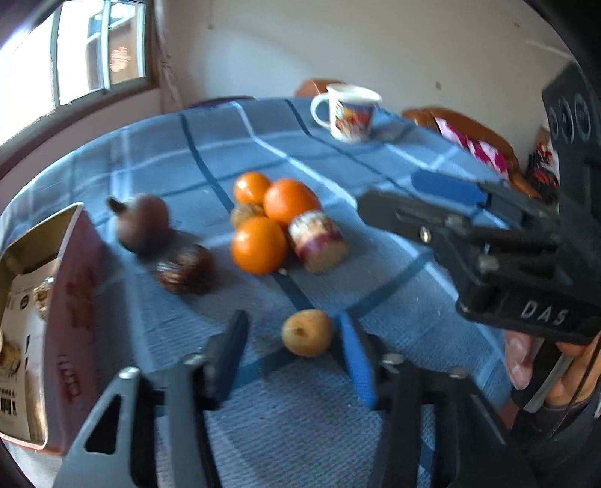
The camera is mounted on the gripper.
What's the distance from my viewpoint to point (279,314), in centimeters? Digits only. 13.6
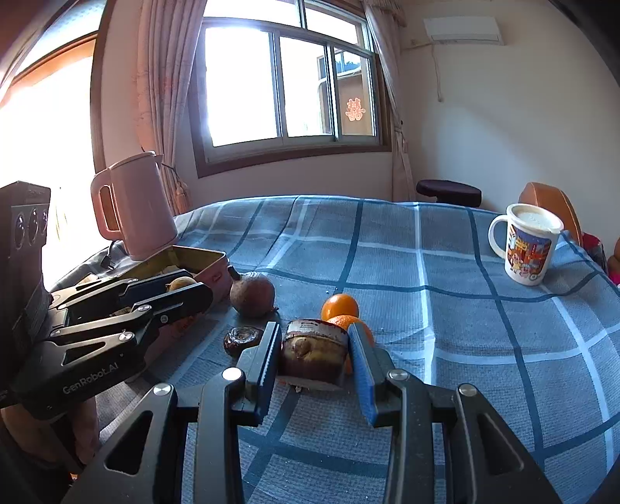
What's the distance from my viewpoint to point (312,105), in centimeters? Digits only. 150.3
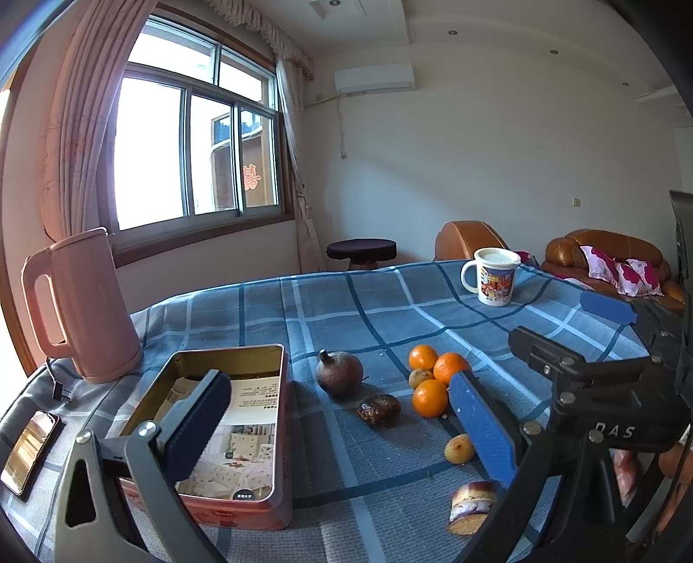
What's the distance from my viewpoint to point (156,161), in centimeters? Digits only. 103.9
